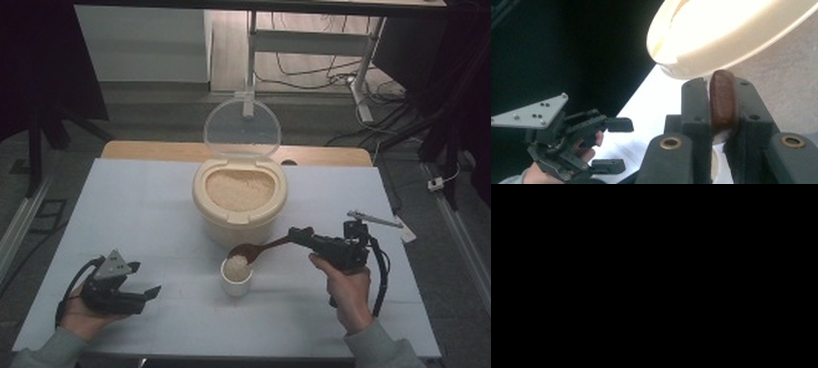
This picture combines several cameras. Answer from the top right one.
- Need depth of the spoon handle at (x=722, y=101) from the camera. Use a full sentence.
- The spoon handle at (x=722, y=101) is at a depth of 8.6 cm.
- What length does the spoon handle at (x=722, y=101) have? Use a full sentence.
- The length of the spoon handle at (x=722, y=101) is about 2.4 cm.
